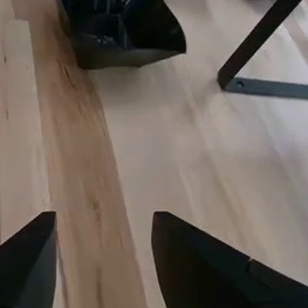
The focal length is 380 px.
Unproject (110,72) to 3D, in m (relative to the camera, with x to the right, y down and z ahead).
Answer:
(-0.032, -0.059, 0.274)

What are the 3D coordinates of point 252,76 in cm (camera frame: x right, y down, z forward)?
(7.9, -6.5, 34.4)

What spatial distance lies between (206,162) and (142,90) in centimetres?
6.7

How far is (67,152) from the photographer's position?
220mm

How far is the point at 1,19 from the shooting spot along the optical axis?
0.253 metres

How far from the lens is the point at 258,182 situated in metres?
0.280

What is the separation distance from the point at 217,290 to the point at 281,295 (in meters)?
0.011

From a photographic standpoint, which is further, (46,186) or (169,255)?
(46,186)

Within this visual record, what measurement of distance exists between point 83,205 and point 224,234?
0.291ft

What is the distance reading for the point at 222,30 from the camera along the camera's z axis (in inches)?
14.33

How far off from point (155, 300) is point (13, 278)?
147mm

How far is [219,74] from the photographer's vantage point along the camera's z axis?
1.043ft

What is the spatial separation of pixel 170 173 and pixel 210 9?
0.198 m

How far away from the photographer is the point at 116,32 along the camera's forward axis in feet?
0.978

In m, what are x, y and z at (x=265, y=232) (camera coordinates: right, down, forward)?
(0.067, 0.049, 0.257)

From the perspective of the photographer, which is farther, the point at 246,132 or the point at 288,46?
the point at 288,46

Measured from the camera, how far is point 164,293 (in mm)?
98

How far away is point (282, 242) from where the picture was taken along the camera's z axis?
0.259m

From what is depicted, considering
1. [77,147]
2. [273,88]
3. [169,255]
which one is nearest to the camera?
[169,255]

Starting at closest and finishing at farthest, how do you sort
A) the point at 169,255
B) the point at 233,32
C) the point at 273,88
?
the point at 169,255, the point at 273,88, the point at 233,32

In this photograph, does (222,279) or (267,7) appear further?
(267,7)

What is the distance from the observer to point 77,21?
0.282 meters
